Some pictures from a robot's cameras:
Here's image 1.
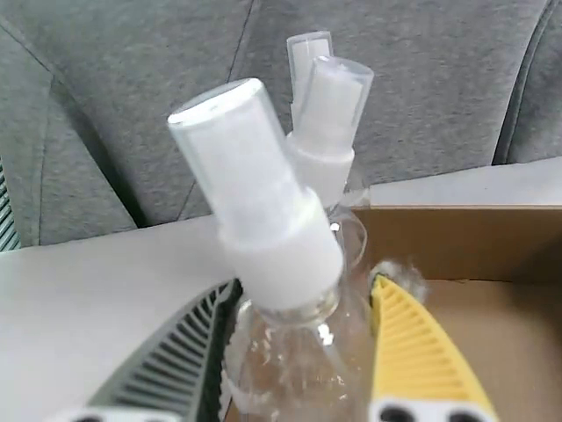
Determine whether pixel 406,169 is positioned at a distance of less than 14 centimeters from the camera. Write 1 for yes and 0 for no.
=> 0
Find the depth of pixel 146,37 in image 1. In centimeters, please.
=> 26.0 centimeters
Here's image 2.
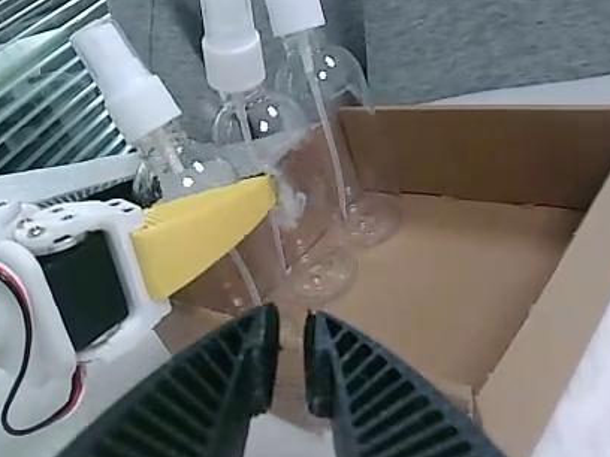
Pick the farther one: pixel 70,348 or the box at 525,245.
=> The box at 525,245
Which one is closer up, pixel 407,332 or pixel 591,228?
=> Pixel 591,228
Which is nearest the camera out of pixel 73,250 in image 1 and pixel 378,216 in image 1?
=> Pixel 378,216 in image 1
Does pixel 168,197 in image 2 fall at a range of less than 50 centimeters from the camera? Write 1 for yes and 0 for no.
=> 1
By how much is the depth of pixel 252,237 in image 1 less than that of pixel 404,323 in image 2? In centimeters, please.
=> 20.3 centimeters
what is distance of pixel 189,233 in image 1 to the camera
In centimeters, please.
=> 31.2 centimeters
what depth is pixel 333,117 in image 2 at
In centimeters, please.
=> 33.0 centimeters
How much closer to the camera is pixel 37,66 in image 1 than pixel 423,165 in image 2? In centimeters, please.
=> 8.9 centimeters
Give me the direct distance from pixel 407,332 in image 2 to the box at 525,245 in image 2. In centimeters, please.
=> 7.2 centimeters
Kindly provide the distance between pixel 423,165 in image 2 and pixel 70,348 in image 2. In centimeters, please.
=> 21.0 centimeters
